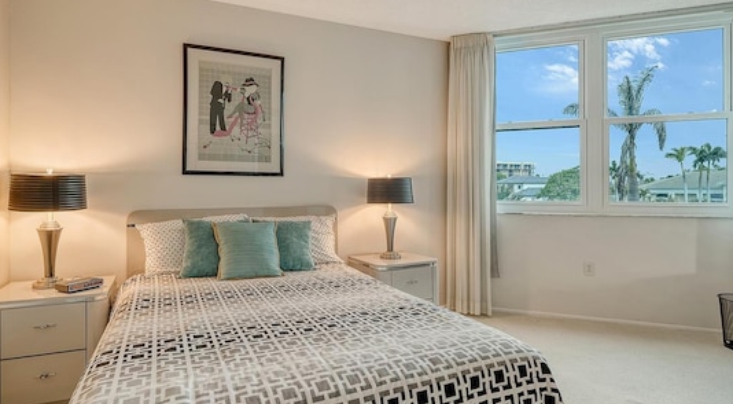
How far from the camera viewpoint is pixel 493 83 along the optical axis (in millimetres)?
3822

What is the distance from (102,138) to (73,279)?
0.95m

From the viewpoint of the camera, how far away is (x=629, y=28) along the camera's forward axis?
3.63m

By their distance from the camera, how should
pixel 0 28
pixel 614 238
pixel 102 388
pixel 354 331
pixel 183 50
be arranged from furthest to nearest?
pixel 614 238
pixel 183 50
pixel 0 28
pixel 354 331
pixel 102 388

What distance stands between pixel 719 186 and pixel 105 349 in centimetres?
436

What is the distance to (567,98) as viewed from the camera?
386 centimetres

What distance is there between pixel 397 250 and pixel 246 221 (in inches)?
61.4

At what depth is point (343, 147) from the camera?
3570 mm

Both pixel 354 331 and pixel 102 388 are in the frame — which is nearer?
pixel 102 388

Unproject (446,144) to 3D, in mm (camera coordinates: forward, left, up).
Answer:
(4012, -756, 546)

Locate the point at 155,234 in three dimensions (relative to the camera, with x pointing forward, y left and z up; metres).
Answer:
(2.67, 1.38, -0.21)

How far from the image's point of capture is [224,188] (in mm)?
3078

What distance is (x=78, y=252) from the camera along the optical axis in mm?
2645

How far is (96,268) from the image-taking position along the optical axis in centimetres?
269

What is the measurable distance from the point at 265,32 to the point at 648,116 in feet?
10.7

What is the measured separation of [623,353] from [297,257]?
7.71 feet

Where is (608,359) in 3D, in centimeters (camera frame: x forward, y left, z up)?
(293, -161, -105)

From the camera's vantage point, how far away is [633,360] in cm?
292

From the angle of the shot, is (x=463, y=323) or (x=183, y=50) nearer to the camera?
(x=463, y=323)

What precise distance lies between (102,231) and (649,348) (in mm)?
3896

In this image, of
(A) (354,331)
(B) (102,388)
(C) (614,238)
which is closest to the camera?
(B) (102,388)

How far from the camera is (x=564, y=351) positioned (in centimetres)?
306

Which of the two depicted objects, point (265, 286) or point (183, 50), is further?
point (183, 50)
